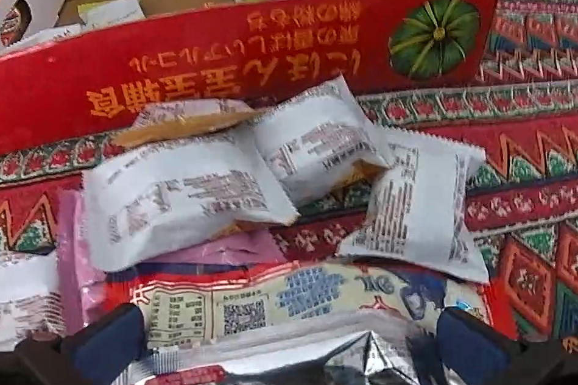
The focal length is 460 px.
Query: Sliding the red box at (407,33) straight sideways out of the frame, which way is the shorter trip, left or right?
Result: Right.
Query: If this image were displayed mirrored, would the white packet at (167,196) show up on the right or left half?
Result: Right.
